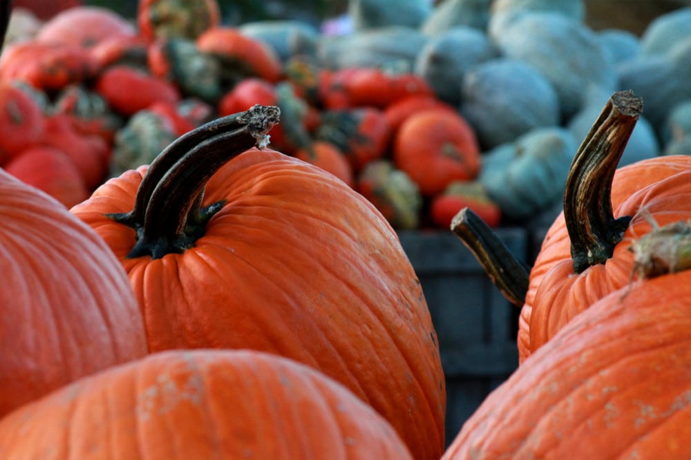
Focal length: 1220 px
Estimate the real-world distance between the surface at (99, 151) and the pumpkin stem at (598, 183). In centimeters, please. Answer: roughly 126.1 cm
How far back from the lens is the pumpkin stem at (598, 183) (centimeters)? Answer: roughly 114.0 cm
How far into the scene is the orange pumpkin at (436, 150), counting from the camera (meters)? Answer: roughly 2.358 m
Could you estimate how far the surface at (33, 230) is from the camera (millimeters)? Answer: roughly 1056 mm
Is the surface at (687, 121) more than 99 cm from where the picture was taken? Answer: yes
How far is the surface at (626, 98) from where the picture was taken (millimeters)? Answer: roughly 1118 mm
